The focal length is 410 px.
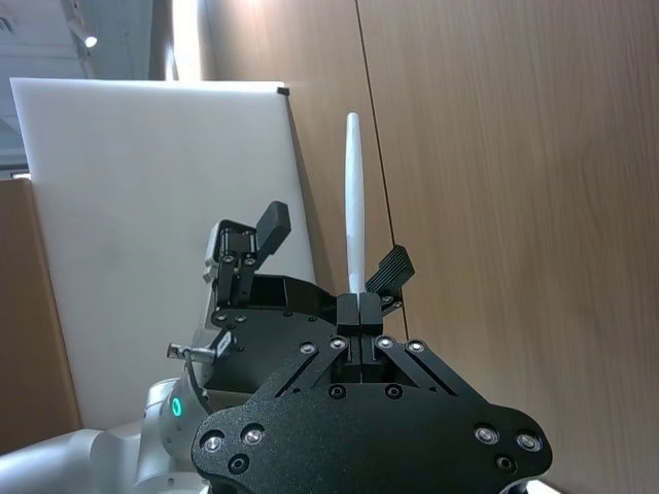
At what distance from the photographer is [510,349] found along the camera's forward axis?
1.607 ft

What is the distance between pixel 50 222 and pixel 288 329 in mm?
781

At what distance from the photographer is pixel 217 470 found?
0.322 feet

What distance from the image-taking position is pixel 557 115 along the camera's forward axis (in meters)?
0.394

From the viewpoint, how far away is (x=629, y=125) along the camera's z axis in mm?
339

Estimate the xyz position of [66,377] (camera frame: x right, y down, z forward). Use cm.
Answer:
(-53.5, 26.4, 80.9)

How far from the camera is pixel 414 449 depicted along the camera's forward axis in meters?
0.102

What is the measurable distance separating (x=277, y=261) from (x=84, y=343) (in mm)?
444

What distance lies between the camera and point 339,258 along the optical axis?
885 millimetres

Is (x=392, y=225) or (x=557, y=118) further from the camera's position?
(x=392, y=225)

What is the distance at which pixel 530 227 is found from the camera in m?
0.440

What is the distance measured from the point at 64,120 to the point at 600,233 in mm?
938

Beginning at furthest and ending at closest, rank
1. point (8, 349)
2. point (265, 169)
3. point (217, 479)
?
point (265, 169)
point (8, 349)
point (217, 479)

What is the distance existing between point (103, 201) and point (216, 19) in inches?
38.65

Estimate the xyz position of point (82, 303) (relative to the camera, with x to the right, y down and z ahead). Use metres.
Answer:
(-0.512, 0.117, 0.826)

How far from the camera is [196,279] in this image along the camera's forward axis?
3.016 feet

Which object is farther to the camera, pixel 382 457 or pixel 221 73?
pixel 221 73

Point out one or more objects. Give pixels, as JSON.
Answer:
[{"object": "straw", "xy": [352, 185]}]
